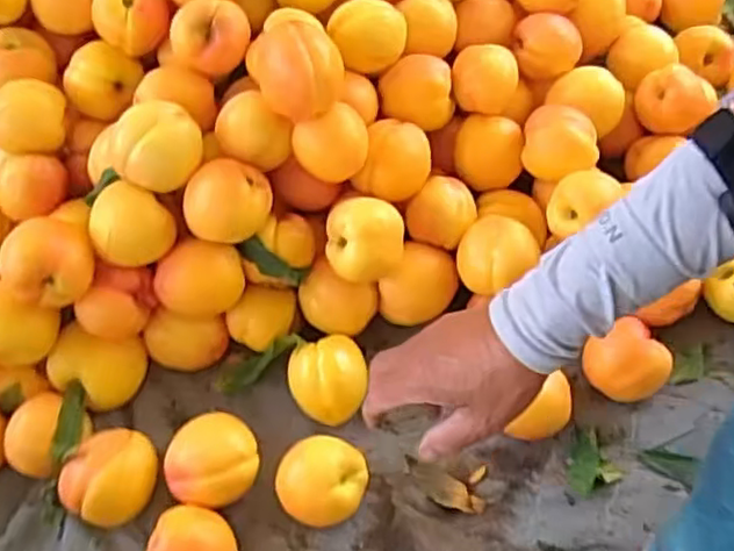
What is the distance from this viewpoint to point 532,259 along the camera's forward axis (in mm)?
594

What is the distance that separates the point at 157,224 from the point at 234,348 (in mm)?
137

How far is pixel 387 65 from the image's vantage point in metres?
0.626

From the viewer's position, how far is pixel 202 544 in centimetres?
53.9

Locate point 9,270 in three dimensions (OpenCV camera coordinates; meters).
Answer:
(-0.257, -0.004, 0.545)

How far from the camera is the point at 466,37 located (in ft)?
2.221

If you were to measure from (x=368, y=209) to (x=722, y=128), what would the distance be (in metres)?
0.276

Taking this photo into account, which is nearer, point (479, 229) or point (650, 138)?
point (479, 229)

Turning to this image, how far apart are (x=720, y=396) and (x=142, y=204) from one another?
0.473 meters

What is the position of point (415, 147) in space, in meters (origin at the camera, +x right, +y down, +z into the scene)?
(0.039, -0.105, 0.617)

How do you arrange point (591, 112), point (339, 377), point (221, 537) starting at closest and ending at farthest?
1. point (221, 537)
2. point (339, 377)
3. point (591, 112)

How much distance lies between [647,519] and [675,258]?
0.891ft

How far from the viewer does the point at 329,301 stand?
2.030ft

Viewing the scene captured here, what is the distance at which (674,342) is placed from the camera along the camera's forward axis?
64.8cm

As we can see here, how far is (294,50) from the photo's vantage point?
0.531m

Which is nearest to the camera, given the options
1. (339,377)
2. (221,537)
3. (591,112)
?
(221,537)

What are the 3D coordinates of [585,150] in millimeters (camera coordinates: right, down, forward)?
(182, -104, 627)

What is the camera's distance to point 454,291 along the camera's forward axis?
640mm

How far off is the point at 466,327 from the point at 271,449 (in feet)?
0.816

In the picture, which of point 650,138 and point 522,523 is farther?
point 650,138

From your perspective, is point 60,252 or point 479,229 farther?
point 479,229

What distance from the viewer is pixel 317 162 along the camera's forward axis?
583mm

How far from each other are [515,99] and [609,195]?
0.121 m
